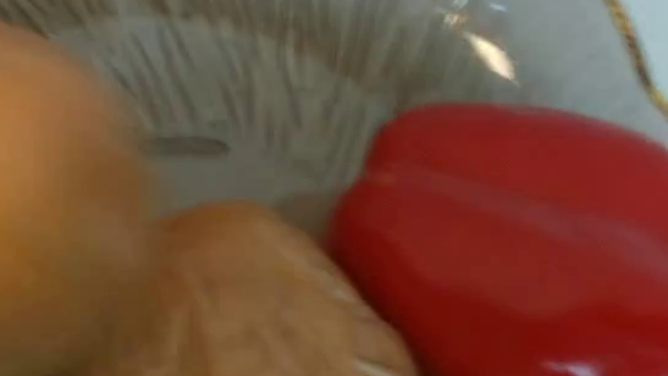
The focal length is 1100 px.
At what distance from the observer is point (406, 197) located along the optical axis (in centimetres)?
22.2

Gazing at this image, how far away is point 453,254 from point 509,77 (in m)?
0.071

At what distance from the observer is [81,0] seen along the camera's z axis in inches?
9.21

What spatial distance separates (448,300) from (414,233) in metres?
0.015

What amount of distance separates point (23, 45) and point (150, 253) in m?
0.042

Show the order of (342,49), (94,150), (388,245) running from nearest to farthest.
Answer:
(94,150), (388,245), (342,49)

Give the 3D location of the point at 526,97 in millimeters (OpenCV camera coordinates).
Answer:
(47, -22, 272)

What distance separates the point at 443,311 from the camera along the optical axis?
0.704 feet

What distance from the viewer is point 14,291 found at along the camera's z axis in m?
0.172

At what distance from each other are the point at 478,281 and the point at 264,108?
0.245 feet

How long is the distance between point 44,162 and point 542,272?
97 millimetres

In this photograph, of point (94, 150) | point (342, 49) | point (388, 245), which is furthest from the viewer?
point (342, 49)

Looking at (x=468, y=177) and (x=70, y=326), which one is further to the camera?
(x=468, y=177)

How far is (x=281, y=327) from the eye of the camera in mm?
194

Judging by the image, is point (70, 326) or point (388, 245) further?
point (388, 245)

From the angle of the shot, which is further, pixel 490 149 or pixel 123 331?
pixel 490 149

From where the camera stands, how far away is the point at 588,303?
0.213m

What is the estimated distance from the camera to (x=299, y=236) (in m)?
0.220

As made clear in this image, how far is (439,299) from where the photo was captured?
0.215 m

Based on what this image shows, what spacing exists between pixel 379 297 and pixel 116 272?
57mm

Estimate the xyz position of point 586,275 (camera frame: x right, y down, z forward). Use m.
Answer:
(0.049, 0.017, 0.216)

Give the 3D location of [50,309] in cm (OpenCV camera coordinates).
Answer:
(-4.6, 2.0, 17.8)

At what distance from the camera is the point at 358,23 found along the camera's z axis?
0.877ft
